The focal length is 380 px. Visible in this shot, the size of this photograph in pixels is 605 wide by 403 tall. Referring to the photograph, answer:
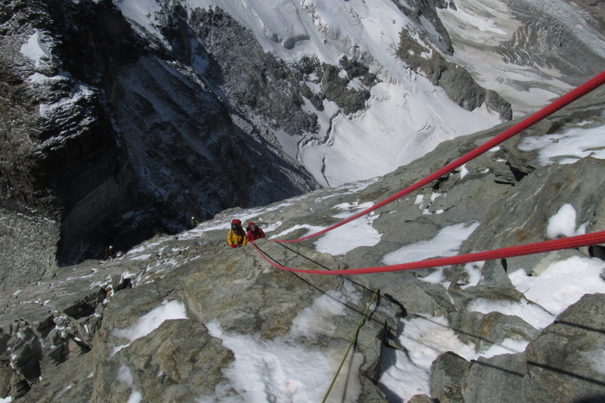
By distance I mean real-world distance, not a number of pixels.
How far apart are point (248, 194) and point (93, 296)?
74.8 ft

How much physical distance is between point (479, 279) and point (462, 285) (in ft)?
0.91

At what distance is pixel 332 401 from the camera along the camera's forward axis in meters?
3.68

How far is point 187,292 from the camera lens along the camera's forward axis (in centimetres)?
565

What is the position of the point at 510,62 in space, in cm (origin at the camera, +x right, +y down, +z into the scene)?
(3960, -2645, 7244)

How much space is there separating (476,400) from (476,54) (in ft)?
273

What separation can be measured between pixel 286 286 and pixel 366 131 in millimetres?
48897

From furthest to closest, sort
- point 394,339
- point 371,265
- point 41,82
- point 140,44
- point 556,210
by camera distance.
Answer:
point 140,44 → point 41,82 → point 371,265 → point 556,210 → point 394,339

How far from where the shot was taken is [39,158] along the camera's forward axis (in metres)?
18.2

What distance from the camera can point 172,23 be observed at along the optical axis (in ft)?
138

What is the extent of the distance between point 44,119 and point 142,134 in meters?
9.56

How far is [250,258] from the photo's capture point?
6.02 metres

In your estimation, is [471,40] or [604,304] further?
[471,40]

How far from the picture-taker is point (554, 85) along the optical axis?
66.8m

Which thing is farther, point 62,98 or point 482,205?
point 62,98

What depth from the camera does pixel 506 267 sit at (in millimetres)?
5723

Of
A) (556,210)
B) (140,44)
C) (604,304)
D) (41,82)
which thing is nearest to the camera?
(604,304)

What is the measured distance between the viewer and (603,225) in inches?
191

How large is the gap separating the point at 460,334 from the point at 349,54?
181ft

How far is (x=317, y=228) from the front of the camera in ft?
42.0

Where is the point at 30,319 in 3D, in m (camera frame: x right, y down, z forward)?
(-7.03, 3.05, 9.85)

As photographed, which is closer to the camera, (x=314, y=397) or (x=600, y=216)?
(x=314, y=397)

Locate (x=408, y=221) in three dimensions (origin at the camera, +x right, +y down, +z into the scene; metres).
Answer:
(2.91, 0.56, 10.43)
